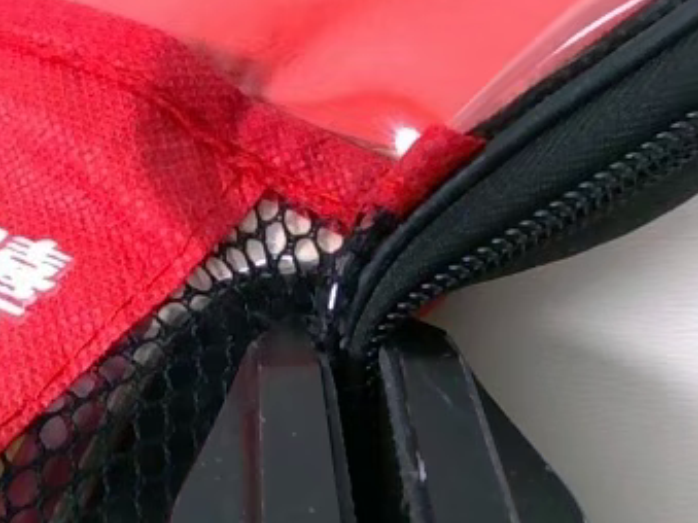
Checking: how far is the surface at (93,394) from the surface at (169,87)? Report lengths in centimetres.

approximately 4.0cm

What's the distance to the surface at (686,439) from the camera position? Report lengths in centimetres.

approximately 9.9cm

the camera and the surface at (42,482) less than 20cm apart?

yes

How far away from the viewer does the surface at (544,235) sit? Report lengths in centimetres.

approximately 8.2cm

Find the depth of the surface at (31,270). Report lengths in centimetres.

approximately 9.5cm

